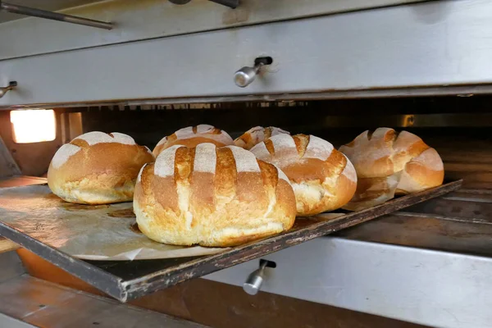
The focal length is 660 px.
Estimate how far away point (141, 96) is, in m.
1.32
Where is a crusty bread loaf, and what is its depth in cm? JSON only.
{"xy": [212, 198], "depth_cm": 91.5}
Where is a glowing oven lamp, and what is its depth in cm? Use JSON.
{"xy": [34, 125], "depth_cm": 177.4}
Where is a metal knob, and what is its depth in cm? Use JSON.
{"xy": [255, 280], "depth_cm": 99.2}
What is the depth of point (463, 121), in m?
1.86
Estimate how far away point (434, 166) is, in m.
1.23
